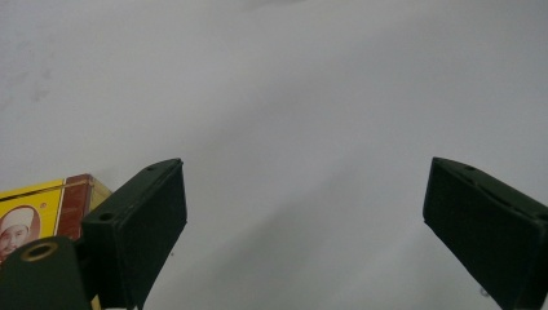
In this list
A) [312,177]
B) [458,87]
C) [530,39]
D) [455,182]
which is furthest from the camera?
[530,39]

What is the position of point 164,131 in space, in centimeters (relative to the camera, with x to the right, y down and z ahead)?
(-7.1, -1.6, 18.2)

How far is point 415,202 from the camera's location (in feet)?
0.490

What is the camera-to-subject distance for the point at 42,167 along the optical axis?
0.562 ft

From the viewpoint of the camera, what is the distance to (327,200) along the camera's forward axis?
15.2cm

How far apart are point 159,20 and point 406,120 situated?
0.724 feet

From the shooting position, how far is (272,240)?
142mm

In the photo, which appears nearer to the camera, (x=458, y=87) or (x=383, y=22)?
(x=458, y=87)

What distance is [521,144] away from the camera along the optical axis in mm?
165

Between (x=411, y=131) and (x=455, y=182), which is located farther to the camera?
(x=411, y=131)

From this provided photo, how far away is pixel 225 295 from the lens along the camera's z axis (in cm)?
13.0

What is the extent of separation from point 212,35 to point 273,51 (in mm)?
55

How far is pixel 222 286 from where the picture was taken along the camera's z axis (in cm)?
13.2

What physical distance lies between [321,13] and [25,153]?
24.1 centimetres

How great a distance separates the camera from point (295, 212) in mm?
149

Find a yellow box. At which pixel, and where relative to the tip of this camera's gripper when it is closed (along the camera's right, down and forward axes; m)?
(31, 211), offset (-0.123, 0.019, 0.017)

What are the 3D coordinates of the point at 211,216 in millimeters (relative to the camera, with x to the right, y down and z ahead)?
(-34, 33, 151)

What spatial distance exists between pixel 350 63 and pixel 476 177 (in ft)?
0.492
